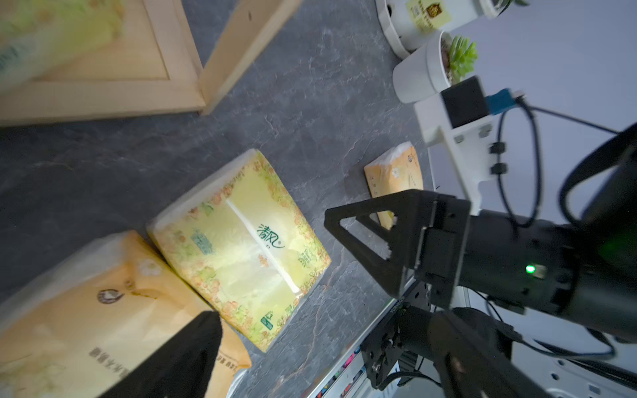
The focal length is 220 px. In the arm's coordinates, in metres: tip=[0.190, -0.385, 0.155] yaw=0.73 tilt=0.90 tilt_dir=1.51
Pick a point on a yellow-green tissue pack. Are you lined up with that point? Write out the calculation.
Yellow-green tissue pack: pixel (235, 238)
Where the gripper would land if it went straight down: (236, 281)
Offset right in the picture: about -0.001 m
Offset up in the picture: about 0.029 m
Picture right, in the arm's axes = (cos(yaw), sin(yaw)) = (cos(0.73), sin(0.73)) = (0.745, 0.667)
Picture up, in the arm's axes = (-sin(yaw), cos(yaw)) = (-0.667, 0.745)
Move = offset right * picture right + offset up * picture up = -0.001 * (0.745, 0.667) + 0.029 * (-0.667, 0.745) = (-0.020, 0.021) m
New position = tip + move = (0.190, -0.385) + (-0.020, 0.021) = (0.170, -0.364) m
Distance to move = sqrt((-0.020)^2 + 0.021^2) = 0.029 m
Lined up (within 0.02 m)? 0.029 >= 0.02, so no
